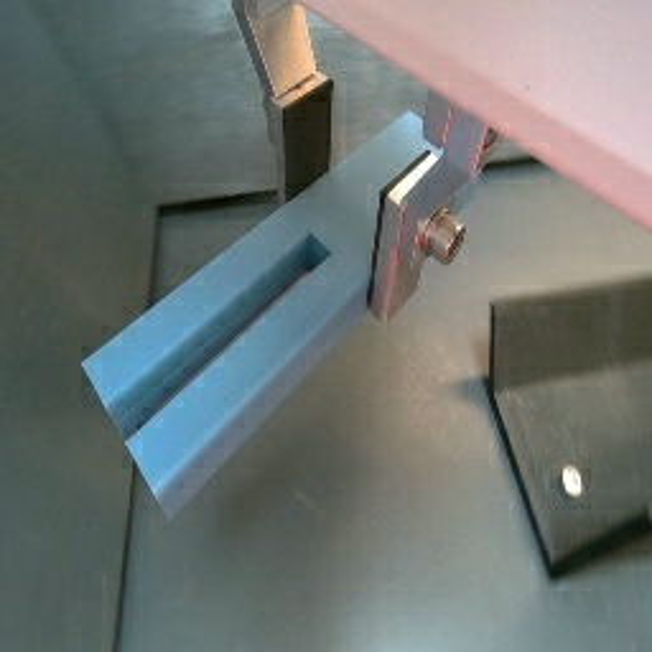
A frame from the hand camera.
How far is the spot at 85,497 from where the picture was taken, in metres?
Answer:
Roughly 0.187 m from the viewpoint.
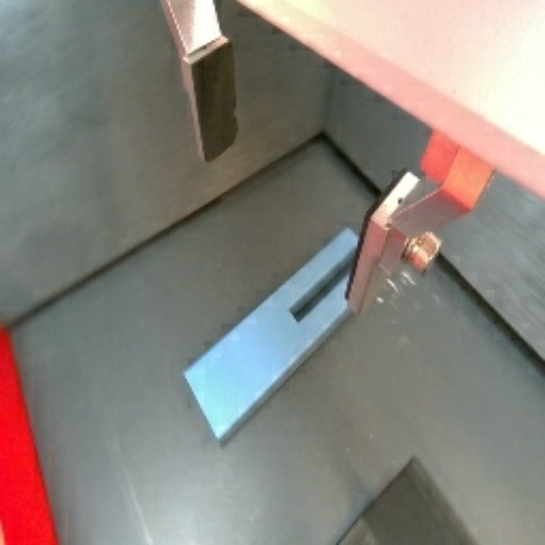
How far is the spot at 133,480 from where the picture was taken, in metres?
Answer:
Roughly 0.195 m from the viewpoint.
